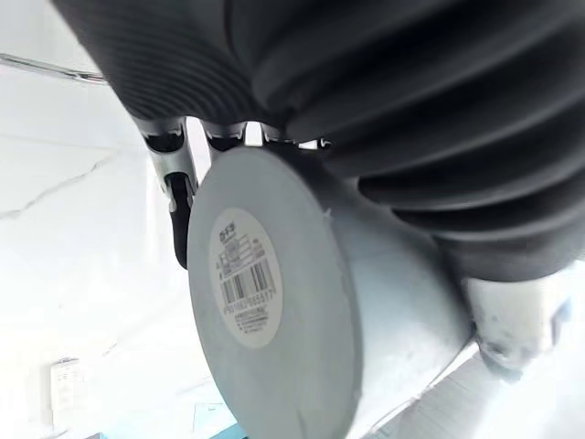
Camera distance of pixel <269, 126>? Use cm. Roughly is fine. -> 9cm
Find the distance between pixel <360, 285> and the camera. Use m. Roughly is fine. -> 0.06m
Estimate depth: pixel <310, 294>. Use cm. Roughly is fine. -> 7cm
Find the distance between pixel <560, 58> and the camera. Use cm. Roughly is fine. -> 4cm
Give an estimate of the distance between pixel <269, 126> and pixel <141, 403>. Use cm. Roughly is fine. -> 112cm
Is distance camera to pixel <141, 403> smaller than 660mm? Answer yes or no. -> No
